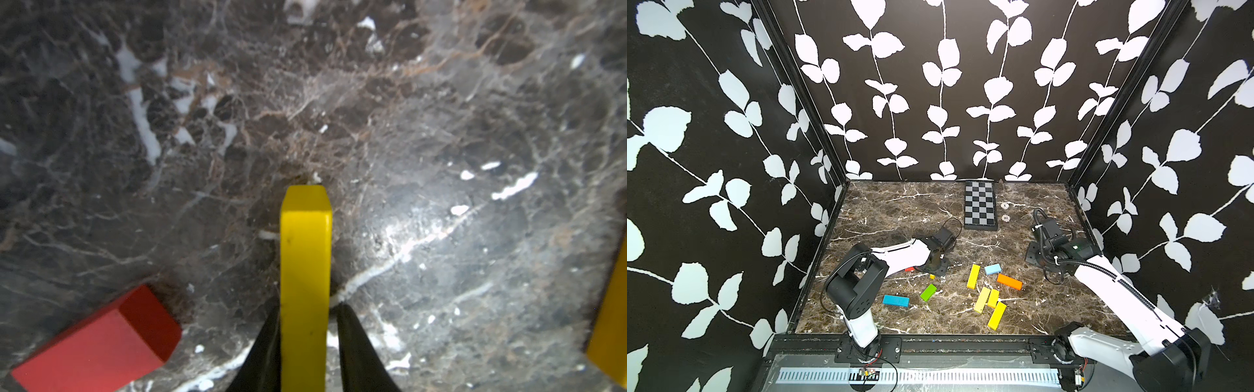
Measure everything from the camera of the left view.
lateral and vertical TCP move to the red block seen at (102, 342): left 0.08 m and down 0.00 m
